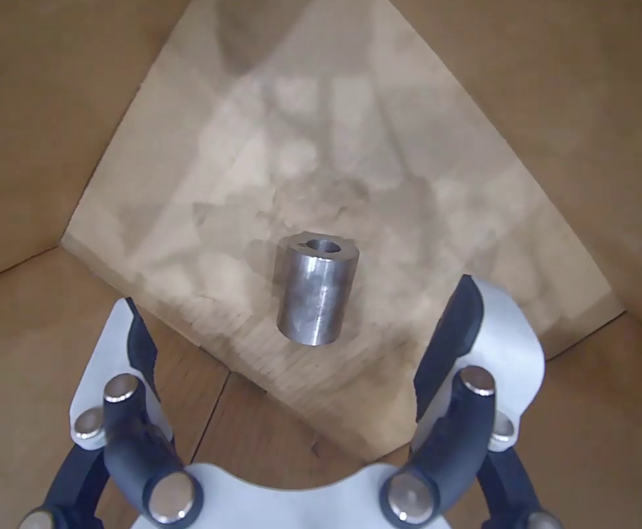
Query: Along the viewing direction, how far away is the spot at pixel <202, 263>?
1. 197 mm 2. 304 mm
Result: 1. 197 mm
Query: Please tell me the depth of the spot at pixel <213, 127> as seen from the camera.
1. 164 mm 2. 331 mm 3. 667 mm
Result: 1. 164 mm
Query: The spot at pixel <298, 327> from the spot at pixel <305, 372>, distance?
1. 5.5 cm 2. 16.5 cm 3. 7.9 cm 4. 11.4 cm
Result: 3. 7.9 cm
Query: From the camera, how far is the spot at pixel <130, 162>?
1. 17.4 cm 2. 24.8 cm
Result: 1. 17.4 cm
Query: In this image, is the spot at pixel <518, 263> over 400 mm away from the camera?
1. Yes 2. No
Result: 2. No
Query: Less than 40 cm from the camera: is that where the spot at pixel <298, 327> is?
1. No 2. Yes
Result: 2. Yes
